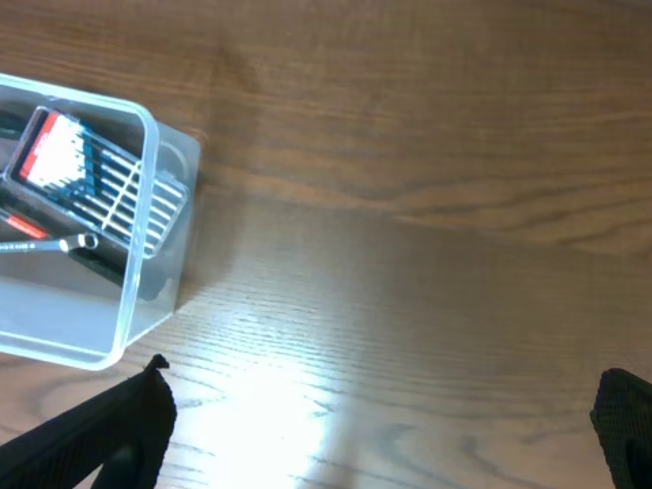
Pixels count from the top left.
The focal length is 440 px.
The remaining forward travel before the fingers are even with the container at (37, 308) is 10.5 inches.
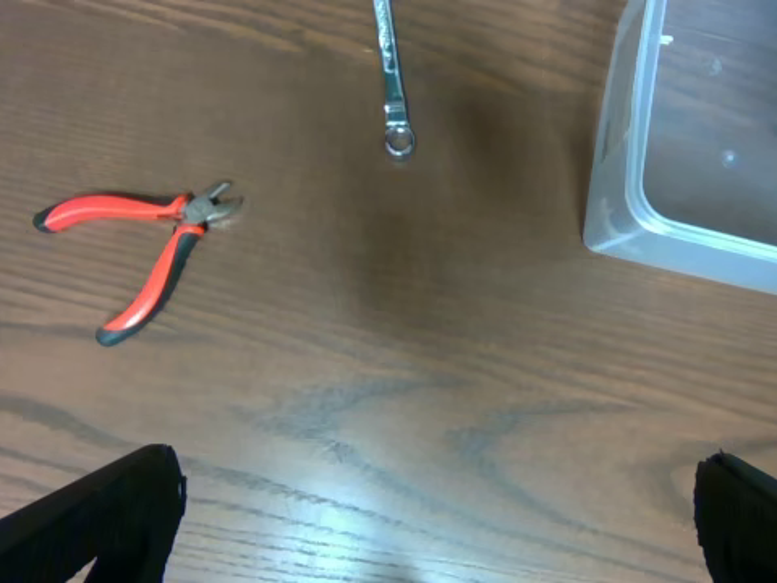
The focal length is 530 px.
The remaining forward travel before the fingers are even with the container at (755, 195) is 9.9 inches.
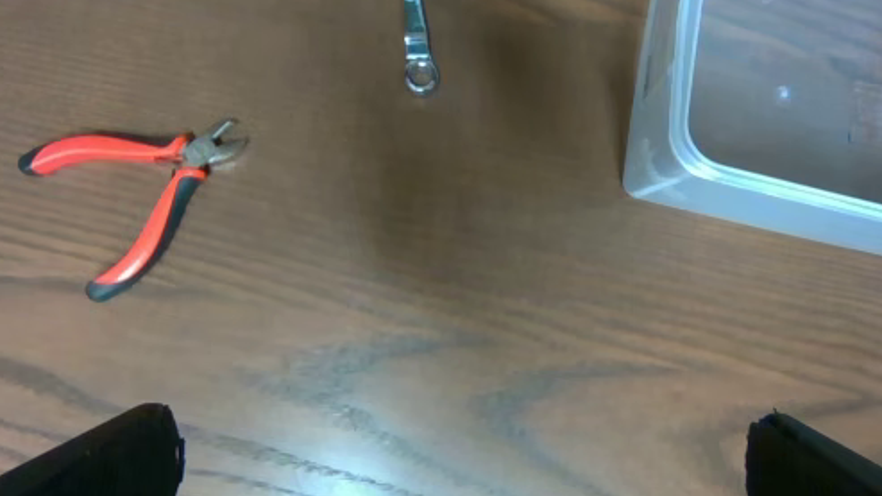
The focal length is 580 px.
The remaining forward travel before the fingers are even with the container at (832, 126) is 10.0 inches.
